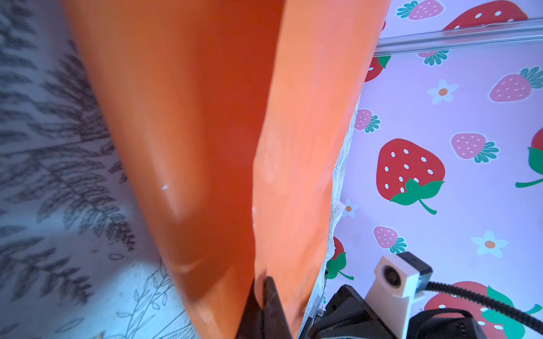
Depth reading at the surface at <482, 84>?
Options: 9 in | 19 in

19 in

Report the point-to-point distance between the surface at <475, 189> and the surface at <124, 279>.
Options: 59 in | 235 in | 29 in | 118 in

29 in

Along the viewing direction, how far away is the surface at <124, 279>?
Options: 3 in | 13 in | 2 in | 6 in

3 in

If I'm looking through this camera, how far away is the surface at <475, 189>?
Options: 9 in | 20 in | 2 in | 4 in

20 in

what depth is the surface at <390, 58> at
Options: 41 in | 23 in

23 in

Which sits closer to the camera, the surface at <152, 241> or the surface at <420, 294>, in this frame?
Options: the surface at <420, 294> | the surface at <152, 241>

the surface at <152, 241>

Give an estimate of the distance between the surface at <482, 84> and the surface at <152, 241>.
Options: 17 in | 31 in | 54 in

31 in

